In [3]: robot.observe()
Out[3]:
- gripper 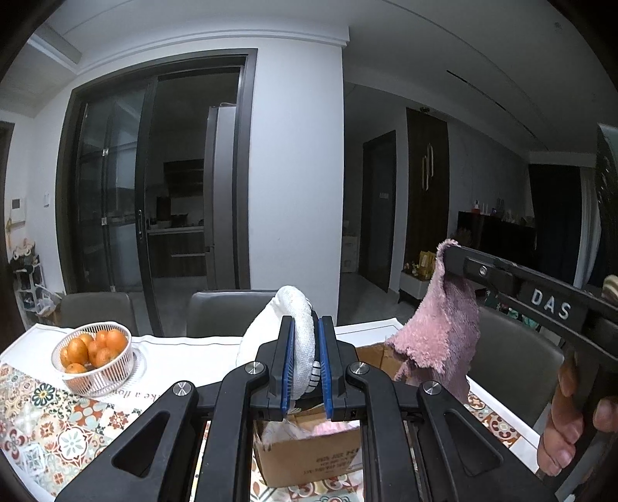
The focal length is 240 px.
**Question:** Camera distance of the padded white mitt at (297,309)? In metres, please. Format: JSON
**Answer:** {"estimate_m": 0.13}

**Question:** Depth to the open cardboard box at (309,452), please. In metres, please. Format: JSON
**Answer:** {"estimate_m": 0.20}

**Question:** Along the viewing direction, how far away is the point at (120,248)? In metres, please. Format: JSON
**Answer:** {"estimate_m": 1.29}

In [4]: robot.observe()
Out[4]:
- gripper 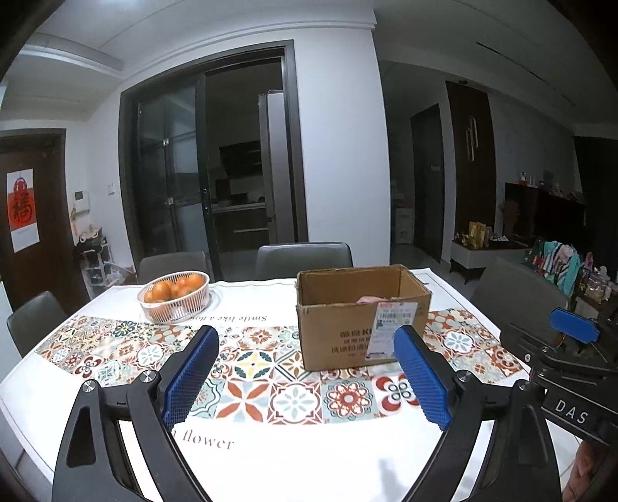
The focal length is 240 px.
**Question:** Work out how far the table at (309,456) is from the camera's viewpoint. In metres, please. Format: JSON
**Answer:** {"estimate_m": 0.25}

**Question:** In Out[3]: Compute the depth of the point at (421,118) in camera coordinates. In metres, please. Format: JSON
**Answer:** {"estimate_m": 2.17}

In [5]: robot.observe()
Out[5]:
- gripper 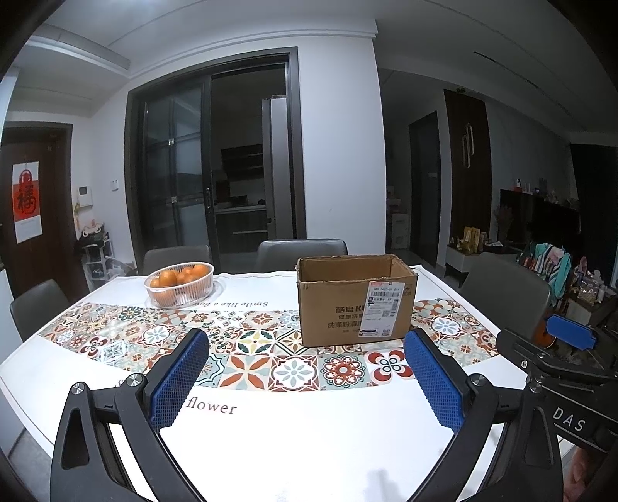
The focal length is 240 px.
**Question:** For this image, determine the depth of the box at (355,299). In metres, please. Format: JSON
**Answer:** {"estimate_m": 0.43}

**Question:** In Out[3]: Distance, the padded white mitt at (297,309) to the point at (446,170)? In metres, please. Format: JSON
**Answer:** {"estimate_m": 3.05}

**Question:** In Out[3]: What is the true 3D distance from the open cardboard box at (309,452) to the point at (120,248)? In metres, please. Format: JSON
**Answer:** {"estimate_m": 1.73}

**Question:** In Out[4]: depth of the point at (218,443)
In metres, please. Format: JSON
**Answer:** {"estimate_m": 0.26}

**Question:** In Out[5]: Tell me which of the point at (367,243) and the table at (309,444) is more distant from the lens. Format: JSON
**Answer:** {"estimate": "point at (367,243)"}

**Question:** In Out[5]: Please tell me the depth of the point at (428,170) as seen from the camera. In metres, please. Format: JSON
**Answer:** {"estimate_m": 2.81}

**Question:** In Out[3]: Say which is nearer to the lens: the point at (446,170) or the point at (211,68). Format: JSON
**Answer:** {"estimate": "point at (211,68)"}

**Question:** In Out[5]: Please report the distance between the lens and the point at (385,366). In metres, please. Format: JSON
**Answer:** {"estimate_m": 0.39}

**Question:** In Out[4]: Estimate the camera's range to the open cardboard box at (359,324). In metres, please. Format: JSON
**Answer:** {"estimate_m": 0.38}

